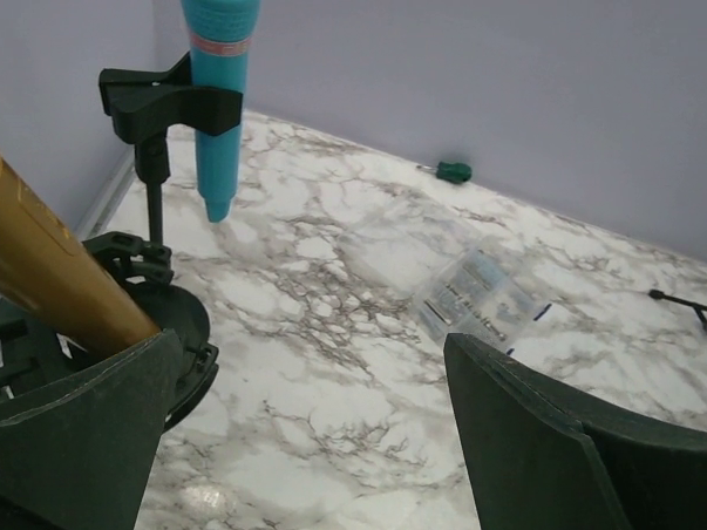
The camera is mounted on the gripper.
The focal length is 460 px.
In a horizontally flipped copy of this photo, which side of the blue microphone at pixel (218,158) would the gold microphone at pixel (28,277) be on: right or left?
right
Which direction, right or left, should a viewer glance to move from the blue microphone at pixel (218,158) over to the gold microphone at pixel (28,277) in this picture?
left
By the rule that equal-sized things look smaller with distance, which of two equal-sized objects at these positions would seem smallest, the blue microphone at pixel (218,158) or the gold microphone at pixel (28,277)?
the blue microphone
